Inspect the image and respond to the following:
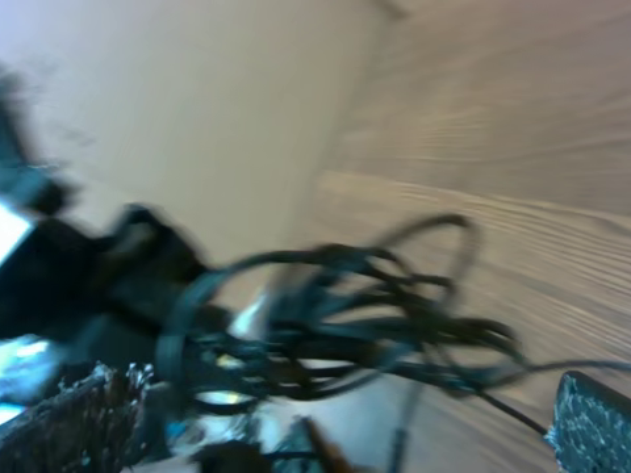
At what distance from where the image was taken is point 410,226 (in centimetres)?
57.2

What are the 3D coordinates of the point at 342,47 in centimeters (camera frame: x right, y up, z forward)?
(6.1, 41.9, 94.3)

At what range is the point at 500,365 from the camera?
0.36 metres

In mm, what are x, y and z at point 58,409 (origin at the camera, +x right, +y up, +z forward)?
(-43, -29, 75)

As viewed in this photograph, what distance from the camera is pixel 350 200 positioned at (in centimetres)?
77.1

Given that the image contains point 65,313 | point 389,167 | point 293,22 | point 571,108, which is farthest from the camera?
point 293,22

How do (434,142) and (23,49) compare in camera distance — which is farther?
(23,49)

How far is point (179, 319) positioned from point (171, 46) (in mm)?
770

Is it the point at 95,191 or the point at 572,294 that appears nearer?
the point at 572,294

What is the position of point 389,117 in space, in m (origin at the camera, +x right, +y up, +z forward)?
(0.137, 0.218, 0.771)

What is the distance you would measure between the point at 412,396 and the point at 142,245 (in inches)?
13.32

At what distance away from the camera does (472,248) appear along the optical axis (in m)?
0.45

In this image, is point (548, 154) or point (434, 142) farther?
point (434, 142)

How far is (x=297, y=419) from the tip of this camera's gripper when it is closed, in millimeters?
558

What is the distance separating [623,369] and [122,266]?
31.9 centimetres

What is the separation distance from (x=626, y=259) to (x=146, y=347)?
329 mm

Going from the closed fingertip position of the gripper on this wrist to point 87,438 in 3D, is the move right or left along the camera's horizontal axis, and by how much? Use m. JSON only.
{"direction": "left", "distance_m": 0.049}

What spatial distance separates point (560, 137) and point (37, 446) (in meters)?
0.46

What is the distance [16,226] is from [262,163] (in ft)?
2.61

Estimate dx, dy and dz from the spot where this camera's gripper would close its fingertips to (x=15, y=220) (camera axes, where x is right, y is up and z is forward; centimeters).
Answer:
(-10.4, 4.0, 5.1)

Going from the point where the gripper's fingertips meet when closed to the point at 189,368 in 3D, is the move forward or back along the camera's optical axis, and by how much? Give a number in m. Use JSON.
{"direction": "forward", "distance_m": 0.089}

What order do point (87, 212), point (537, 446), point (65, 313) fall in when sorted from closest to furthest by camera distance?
point (65, 313) → point (537, 446) → point (87, 212)

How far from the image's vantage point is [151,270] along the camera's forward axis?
0.20 metres

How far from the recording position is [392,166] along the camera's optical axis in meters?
0.69

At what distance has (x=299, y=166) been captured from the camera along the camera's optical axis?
3.142 feet

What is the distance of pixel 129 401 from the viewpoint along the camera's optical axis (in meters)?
0.10

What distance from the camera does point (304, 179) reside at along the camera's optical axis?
969 mm
